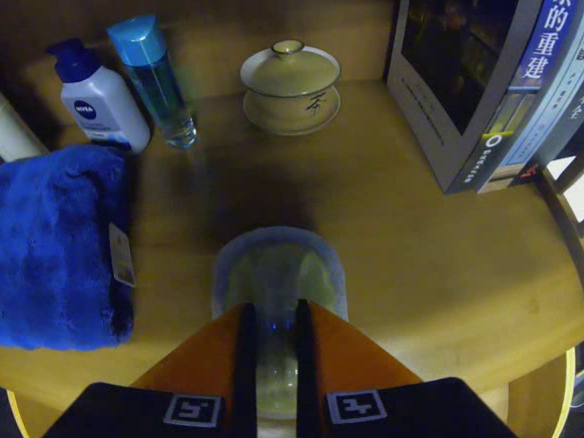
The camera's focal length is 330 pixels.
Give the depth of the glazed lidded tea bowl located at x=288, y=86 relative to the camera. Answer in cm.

Roughly 22 cm

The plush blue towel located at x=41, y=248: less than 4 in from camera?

No

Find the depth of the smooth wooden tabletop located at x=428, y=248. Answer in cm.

Roughly 22 cm

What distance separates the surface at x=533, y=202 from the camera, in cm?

Roughly 23 cm

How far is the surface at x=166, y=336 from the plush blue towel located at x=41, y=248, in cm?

Roughly 10 cm

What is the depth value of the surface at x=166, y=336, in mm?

Roughly 193 mm

